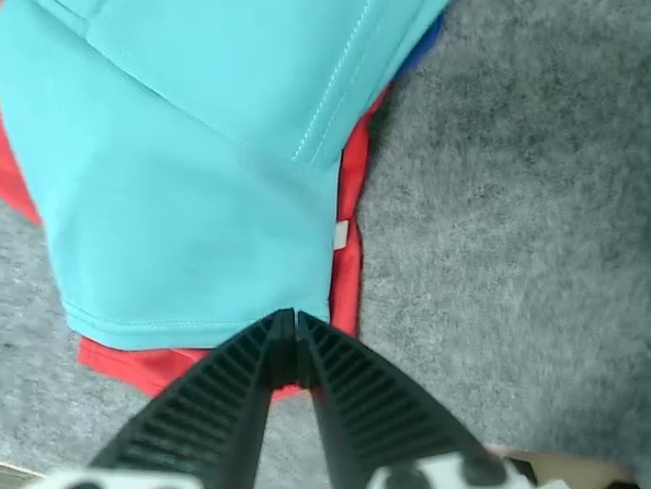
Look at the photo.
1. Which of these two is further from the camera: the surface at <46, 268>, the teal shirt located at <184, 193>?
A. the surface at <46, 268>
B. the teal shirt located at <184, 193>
A
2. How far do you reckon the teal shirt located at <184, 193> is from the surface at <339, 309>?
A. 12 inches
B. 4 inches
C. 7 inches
B
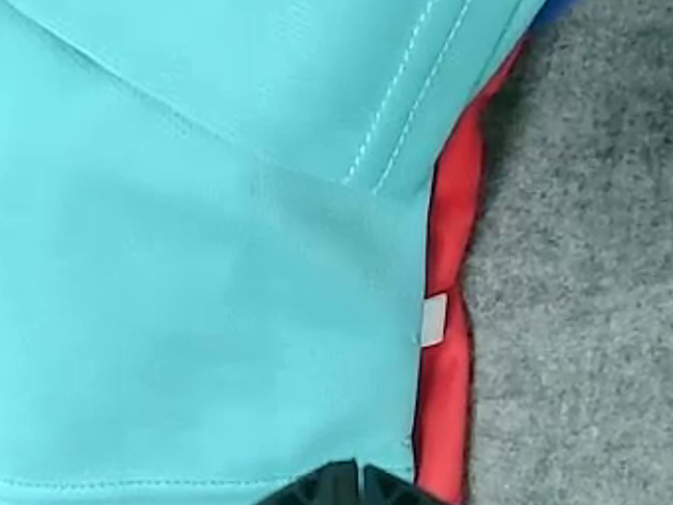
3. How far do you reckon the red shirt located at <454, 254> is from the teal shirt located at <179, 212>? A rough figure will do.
3 inches.
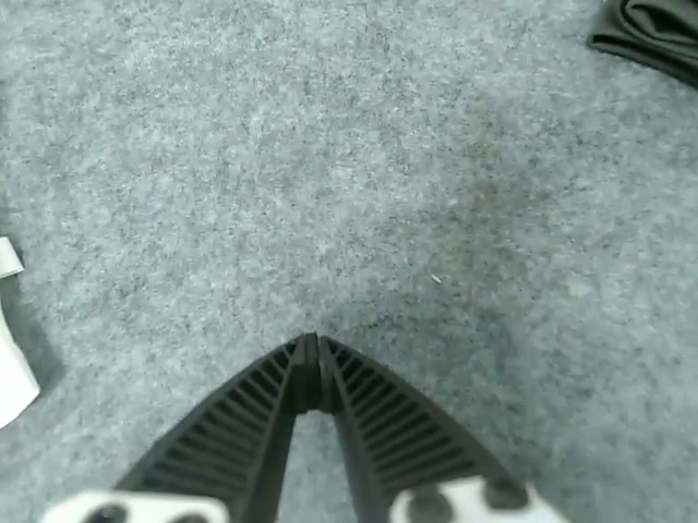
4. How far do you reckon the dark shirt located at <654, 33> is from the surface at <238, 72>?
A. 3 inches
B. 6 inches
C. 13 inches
B
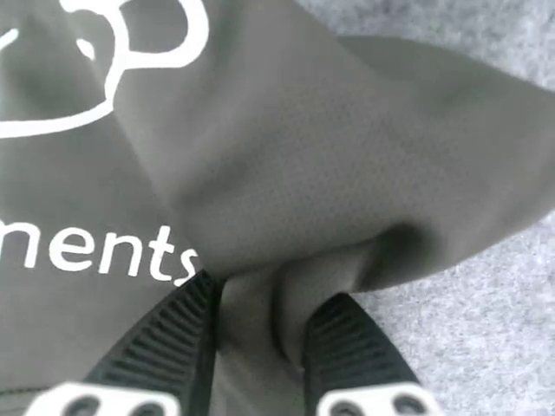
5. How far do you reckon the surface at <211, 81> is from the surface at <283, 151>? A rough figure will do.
1 inch.
